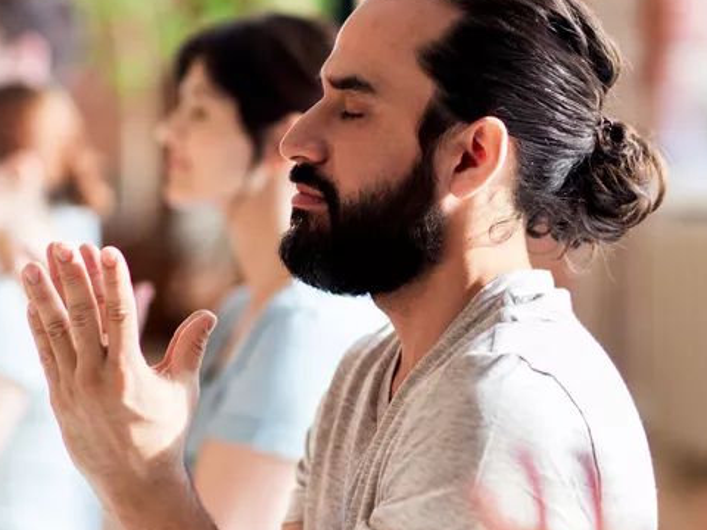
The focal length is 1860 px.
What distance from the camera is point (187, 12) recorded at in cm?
863

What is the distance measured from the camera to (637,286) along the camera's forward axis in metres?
6.38

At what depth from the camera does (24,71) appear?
3.81m

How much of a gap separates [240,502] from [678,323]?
4.37 metres

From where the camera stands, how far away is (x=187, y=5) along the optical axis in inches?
339

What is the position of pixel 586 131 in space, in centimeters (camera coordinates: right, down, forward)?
(19, -11, 151)

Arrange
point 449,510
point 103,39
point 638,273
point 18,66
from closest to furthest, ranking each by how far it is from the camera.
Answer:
point 449,510 < point 18,66 < point 638,273 < point 103,39

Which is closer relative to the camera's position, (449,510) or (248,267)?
(449,510)

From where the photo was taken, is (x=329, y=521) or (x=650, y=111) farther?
(x=650, y=111)

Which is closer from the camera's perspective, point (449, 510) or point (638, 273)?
point (449, 510)

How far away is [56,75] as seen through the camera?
4.09 meters

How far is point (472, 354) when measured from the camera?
1.36m

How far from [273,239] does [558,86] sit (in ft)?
2.39

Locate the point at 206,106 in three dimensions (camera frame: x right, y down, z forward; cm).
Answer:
(-17, -19, 221)

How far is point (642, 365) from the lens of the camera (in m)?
6.35

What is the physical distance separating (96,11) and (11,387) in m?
6.44

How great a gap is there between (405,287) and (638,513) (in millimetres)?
261

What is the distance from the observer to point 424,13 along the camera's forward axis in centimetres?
145

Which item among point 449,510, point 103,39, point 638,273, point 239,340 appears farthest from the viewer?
point 103,39

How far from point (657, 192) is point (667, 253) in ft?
15.1

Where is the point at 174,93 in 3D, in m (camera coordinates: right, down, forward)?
(-0.22, -0.22, 2.35)

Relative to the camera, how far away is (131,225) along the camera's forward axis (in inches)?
384

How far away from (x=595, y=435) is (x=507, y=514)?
10cm
